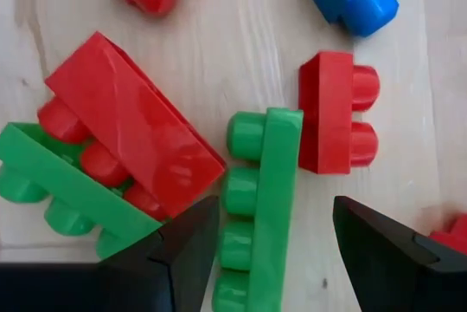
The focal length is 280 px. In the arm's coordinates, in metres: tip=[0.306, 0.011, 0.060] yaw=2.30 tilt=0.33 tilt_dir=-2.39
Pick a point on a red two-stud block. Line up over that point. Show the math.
Red two-stud block: pixel (339, 83)
Spot straight below the gripper: (270, 190)
Offset right in the image ≈ 0.034 m
Offset up in the image ≈ 0.055 m
Image right, in the arm's axes = (cos(yaw), sin(yaw)) = (cos(2.30), sin(2.30)) = (-0.666, 0.746)
Image up, in the arm's axes = (-sin(yaw), cos(yaw)) = (-0.746, -0.666)
Move = offset right · image right + offset up · image up = 0.034 · (-0.666, 0.746) + 0.055 · (-0.746, -0.666) = (-0.064, -0.011) m
New position = tip + move = (0.306, 0.011) + (-0.064, -0.011) = (0.242, 0.000) m
Distance to move = √((-0.064)² + (-0.011)²) = 0.065 m
Lined up before the move (within 0.02 m)? 0.065 ≥ 0.02, so no
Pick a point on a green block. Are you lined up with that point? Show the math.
Green block: pixel (264, 134)
Spot straight below the gripper: (270, 190)
Offset right in the image ≈ -0.004 m
Offset up in the image ≈ 0.029 m
Image right, in the arm's axes = (cos(yaw), sin(yaw)) = (cos(2.30), sin(2.30)) = (-0.666, 0.746)
Image up, in the arm's axes = (-sin(yaw), cos(yaw)) = (-0.746, -0.666)
Move = offset right · image right + offset up · image up = -0.004 · (-0.666, 0.746) + 0.029 · (-0.746, -0.666) = (-0.019, -0.022) m
New position = tip + move = (0.306, 0.011) + (-0.019, -0.022) = (0.287, -0.011) m
Distance to move = √((-0.019)² + (-0.022)²) = 0.029 m
Lined up (within 0.02 m)? 0.029 ≥ 0.02, so no
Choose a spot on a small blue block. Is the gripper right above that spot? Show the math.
Small blue block: pixel (364, 14)
Spot straight below the gripper: (270, 190)
Offset right in the image ≈ 0.049 m
Offset up in the image ≈ 0.094 m
Image right, in the arm's axes = (cos(yaw), sin(yaw)) = (cos(2.30), sin(2.30)) = (-0.666, 0.746)
Image up, in the arm's axes = (-sin(yaw), cos(yaw)) = (-0.746, -0.666)
Move = offset right · image right + offset up · image up = 0.049 · (-0.666, 0.746) + 0.094 · (-0.746, -0.666) = (-0.103, -0.026) m
New position = tip + move = (0.306, 0.011) + (-0.103, -0.026) = (0.203, -0.015) m
Distance to move = √((-0.103)² + (-0.026)²) = 0.106 m
Lined up (within 0.02 m)? 0.106 ≥ 0.02, so no
